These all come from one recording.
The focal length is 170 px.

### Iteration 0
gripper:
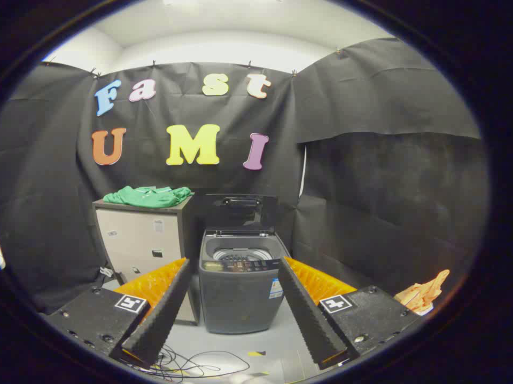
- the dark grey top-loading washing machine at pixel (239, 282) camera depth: 0.594 m
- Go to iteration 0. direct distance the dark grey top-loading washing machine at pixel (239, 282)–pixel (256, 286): 0.077 m
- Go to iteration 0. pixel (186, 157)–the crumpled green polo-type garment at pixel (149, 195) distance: 0.539 m

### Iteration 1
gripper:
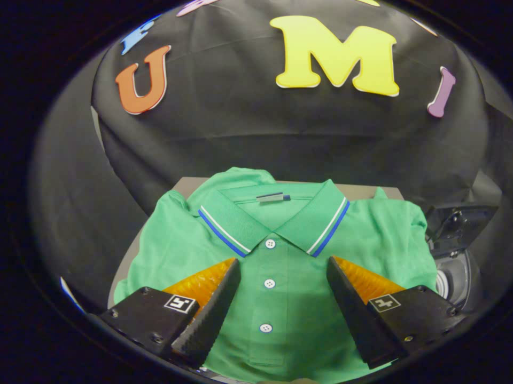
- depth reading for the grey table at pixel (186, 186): 0.262 m
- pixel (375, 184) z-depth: 0.630 m
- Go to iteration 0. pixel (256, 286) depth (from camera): 0.613 m
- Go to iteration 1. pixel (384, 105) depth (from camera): 0.346 m
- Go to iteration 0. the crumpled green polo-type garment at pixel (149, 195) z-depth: 0.578 m
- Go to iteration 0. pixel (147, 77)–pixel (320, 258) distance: 1.934 m
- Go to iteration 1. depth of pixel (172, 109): 0.450 m
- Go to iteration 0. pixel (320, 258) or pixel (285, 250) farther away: pixel (320, 258)
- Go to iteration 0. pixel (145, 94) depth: 0.832 m
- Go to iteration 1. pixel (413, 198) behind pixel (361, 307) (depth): 0.581 m
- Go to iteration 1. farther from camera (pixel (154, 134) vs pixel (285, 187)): pixel (154, 134)
